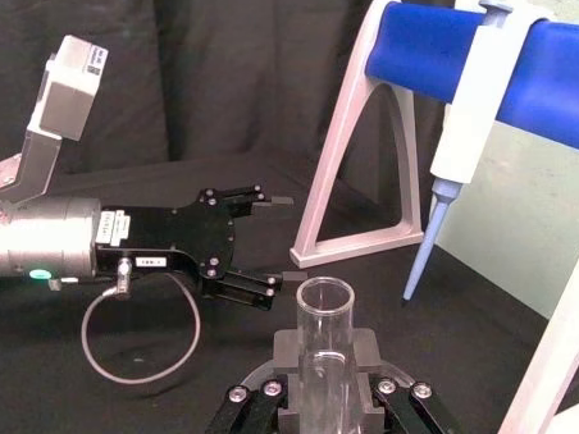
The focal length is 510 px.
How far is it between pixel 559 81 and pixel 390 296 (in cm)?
27.4

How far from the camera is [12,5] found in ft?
2.03

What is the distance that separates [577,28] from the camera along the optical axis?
0.30m

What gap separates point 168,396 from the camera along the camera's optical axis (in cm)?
38.5

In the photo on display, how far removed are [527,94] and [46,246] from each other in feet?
1.09

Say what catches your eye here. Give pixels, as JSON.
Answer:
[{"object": "test tube", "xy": [326, 329]}]

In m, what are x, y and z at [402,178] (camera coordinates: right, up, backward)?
(0.131, 0.045, -0.582)

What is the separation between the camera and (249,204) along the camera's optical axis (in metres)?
0.41

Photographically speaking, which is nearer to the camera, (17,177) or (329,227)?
(17,177)

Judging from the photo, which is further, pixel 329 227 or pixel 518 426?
pixel 329 227

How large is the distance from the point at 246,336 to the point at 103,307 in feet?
0.45

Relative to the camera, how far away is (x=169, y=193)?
0.71 meters

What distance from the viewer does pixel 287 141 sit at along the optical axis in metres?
0.89

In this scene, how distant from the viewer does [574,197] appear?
2.461 ft

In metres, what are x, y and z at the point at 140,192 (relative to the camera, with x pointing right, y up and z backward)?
(-0.211, 0.035, -0.710)

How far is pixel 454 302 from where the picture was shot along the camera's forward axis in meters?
0.51

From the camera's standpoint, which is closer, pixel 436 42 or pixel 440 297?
pixel 436 42

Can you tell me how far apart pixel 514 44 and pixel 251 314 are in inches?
12.25
